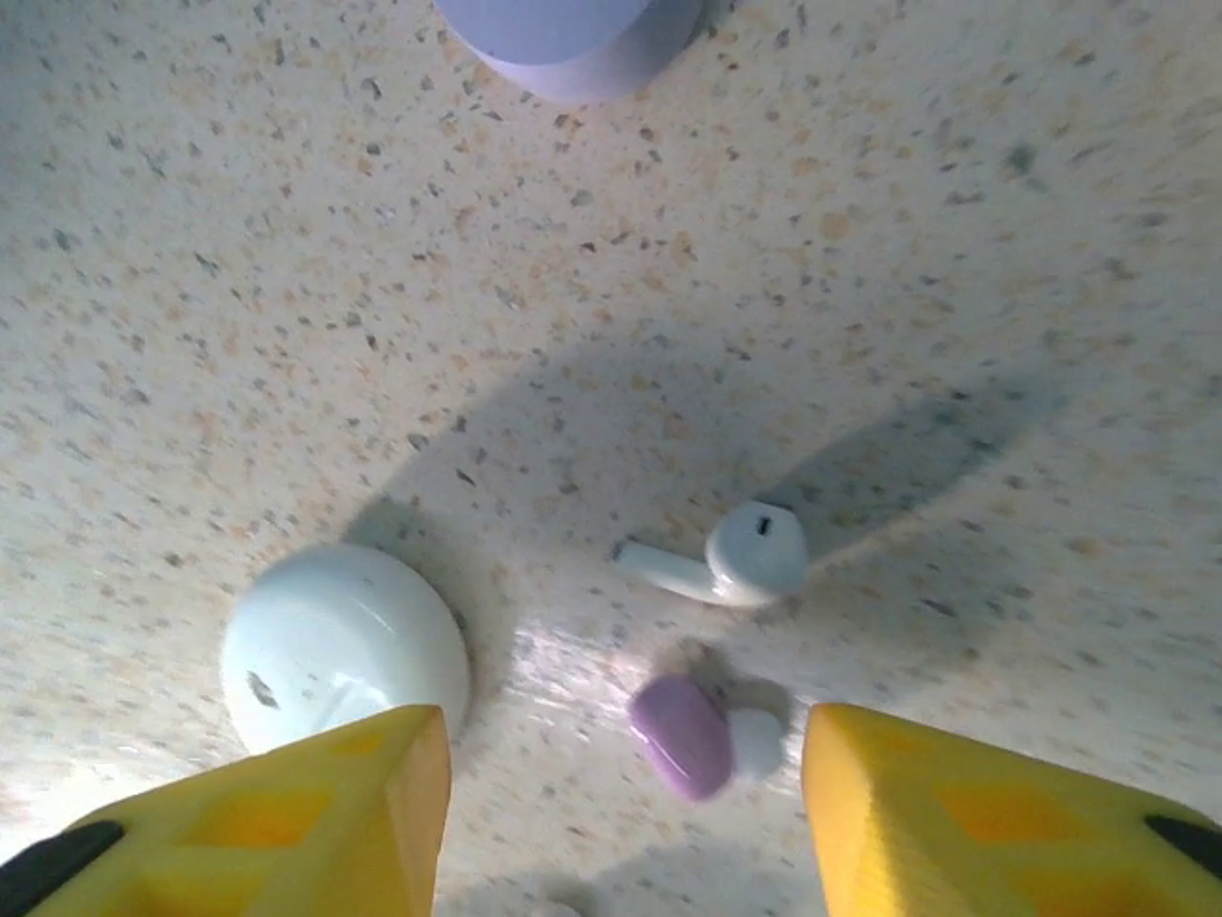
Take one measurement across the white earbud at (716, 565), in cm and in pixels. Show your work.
Real size ≈ 2.7 cm
Endpoints: (656, 585), (805, 538)
Size in pixels = √((805 - 656)² + (585 - 538)²) = 156 px
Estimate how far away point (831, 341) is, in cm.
11.9
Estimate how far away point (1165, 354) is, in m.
0.105
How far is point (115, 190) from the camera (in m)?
0.158
